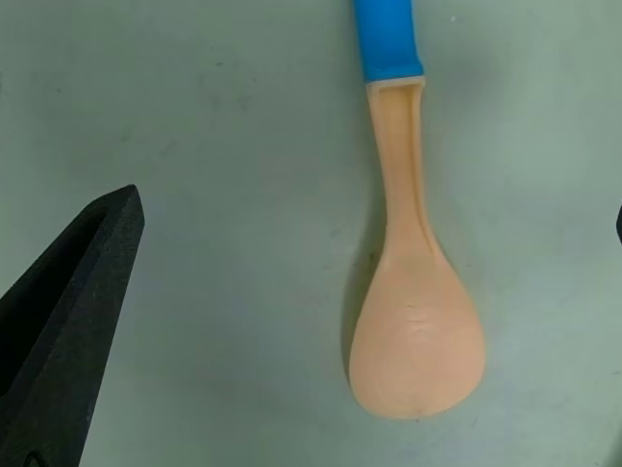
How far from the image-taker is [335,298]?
0.603 ft

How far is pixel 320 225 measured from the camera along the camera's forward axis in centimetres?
17.9

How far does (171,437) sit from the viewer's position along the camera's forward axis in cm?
19.0

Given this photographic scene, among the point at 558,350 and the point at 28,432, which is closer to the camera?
the point at 28,432

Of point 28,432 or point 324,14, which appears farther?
point 324,14

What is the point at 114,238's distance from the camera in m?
0.11

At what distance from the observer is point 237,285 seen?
0.593ft

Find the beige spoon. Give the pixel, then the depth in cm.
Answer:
[415, 338], 17.5 cm

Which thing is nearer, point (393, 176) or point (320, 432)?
point (393, 176)

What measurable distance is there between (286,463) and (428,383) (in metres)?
0.05

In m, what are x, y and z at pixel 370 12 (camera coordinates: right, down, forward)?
(0.015, -0.056, 0.157)

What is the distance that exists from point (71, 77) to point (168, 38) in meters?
0.03

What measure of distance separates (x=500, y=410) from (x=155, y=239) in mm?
119

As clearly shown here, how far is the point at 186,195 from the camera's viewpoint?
174 mm

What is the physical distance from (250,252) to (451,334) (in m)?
0.06

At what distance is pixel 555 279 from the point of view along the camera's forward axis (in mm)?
187

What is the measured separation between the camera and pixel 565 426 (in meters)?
0.20

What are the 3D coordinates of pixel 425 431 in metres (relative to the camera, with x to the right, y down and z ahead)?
(0.036, 0.062, 0.195)
